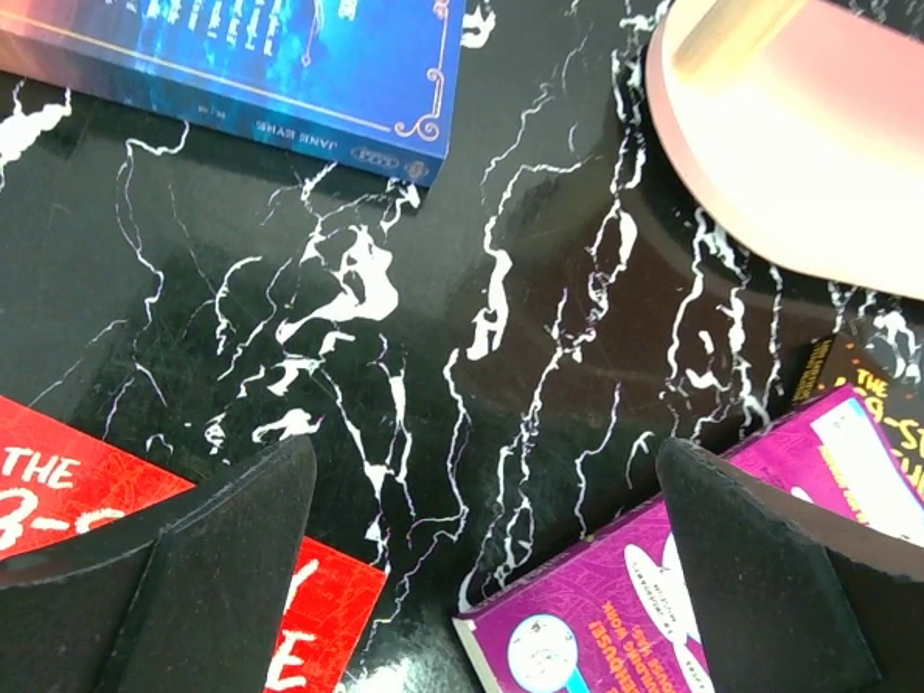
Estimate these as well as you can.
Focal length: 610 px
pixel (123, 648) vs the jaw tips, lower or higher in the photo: lower
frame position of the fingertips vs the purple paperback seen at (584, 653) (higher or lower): higher
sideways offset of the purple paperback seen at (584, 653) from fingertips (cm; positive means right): +3
